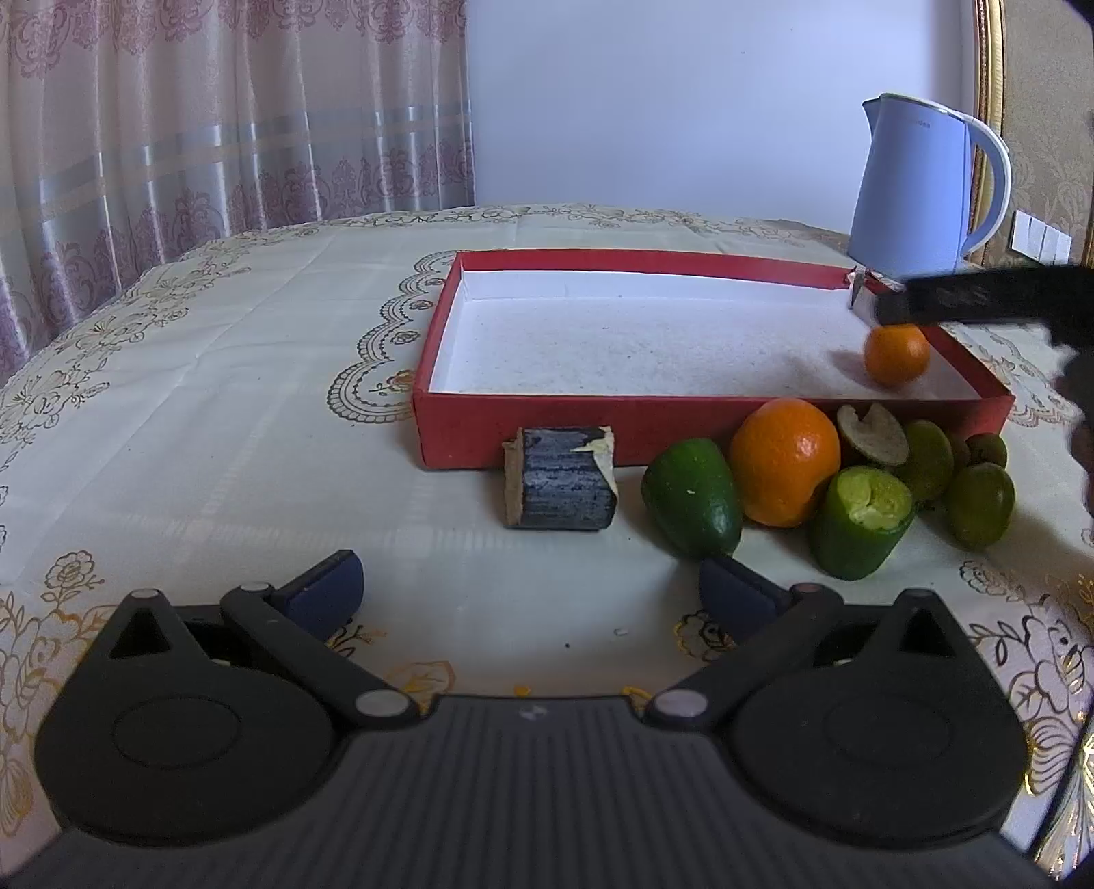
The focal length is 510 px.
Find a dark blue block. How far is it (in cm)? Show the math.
Position in the image: (561, 486)
Edges: (559, 428), (562, 530)
Span in pixels = √((562 - 559)² + (530 - 428)²) = 102 px
True span ≈ 3.3 cm
Depth = focal length × true span / span in pixels = 510 × 3.3 / 102 = 16.5 cm
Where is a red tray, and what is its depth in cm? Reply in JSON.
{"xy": [478, 431], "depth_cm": 18.4}
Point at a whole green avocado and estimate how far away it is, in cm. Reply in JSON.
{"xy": [695, 500], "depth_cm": 15.1}
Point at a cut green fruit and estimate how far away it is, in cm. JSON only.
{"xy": [865, 524], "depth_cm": 13.4}
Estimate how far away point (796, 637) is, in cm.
7.4
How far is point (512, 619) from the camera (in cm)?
14.0
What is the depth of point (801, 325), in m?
0.316
